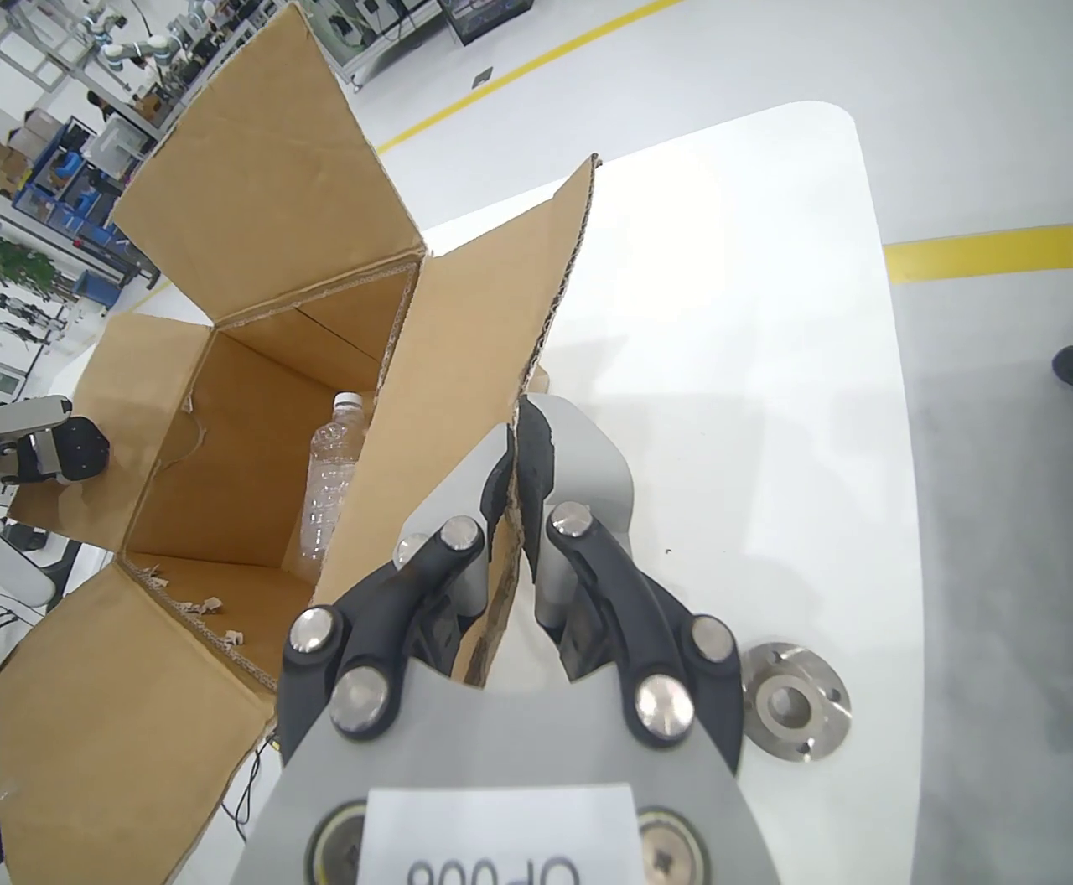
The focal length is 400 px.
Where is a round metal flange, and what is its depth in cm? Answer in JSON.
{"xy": [799, 717], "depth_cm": 18.0}
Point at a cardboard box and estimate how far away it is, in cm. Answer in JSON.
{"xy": [173, 404], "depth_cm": 35.4}
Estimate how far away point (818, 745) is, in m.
0.18
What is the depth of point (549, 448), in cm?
10.3
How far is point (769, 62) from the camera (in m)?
1.12
